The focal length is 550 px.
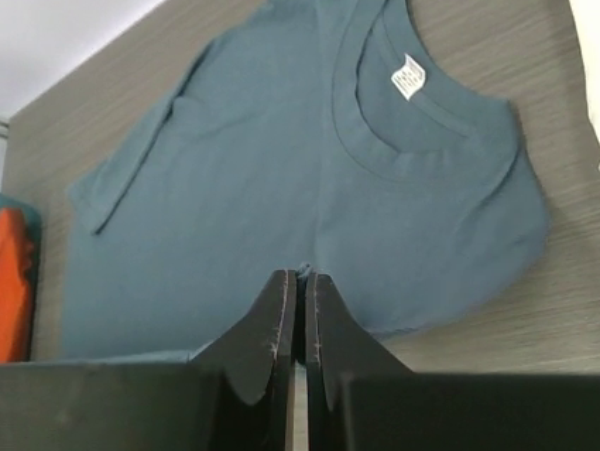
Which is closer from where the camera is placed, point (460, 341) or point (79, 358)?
point (460, 341)

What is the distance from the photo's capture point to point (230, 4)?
615 millimetres

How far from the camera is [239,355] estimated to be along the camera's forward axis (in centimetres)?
8.5

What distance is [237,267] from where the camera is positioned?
1.686ft

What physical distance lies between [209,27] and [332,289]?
57.2cm

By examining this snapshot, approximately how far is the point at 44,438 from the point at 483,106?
399mm

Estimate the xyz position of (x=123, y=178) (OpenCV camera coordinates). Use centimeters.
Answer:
(-21.3, -5.7, 67.2)

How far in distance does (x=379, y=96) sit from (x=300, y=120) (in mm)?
83

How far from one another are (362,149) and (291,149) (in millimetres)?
78

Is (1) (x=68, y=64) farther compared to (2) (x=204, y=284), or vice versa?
(1) (x=68, y=64)

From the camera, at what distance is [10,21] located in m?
0.752

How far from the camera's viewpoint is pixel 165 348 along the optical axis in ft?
1.816

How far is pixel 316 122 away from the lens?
49.1 centimetres

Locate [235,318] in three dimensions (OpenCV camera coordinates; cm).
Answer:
(-5.8, 8.4, 50.2)

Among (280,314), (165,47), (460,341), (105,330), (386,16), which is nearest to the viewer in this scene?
(280,314)

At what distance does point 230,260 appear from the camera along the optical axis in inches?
20.52

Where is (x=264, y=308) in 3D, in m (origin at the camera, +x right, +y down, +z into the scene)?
(-0.007, 0.016, 0.110)

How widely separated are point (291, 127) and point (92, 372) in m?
0.484

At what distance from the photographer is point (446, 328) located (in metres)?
0.374

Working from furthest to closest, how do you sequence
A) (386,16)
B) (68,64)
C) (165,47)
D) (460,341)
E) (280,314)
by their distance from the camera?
(68,64)
(165,47)
(386,16)
(460,341)
(280,314)

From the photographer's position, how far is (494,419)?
0.033m

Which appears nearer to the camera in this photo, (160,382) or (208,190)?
(160,382)

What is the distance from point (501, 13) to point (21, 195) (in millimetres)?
738
